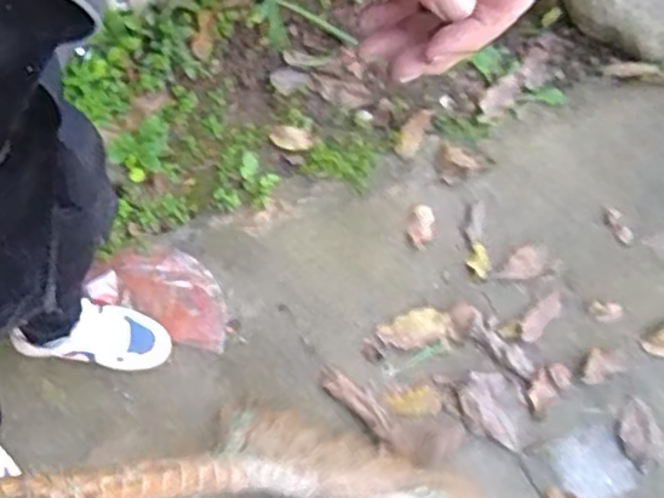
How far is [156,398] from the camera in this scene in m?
1.28

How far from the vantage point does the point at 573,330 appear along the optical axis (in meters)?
1.44

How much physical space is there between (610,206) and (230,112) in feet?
2.51

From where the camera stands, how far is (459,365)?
4.451ft

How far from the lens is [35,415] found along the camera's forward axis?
4.072ft

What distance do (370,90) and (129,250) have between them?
0.60 meters

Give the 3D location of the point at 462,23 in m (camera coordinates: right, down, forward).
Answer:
(0.053, -0.096, 0.329)

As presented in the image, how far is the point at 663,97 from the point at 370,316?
77.2 cm

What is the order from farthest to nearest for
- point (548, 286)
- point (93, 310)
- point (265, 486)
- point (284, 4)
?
point (284, 4) > point (548, 286) > point (93, 310) > point (265, 486)

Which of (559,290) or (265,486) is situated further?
(559,290)

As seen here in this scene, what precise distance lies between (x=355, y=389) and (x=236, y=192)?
1.419ft

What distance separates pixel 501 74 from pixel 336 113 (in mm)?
356

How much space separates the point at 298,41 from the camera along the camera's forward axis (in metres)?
1.56

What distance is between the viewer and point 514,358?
4.513 feet

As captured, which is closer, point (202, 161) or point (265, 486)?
point (265, 486)

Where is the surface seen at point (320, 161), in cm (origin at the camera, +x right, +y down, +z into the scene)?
(-3.0, -17.2, 147.9)

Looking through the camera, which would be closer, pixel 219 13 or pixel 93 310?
pixel 93 310

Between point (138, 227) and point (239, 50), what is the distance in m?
0.44

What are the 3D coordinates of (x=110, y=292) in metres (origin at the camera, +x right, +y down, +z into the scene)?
(-0.409, 0.080, 1.308)

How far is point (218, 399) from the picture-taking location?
1.29 m

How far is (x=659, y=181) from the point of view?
1571 mm

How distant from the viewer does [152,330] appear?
1286mm

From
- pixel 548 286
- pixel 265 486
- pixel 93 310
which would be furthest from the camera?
pixel 548 286
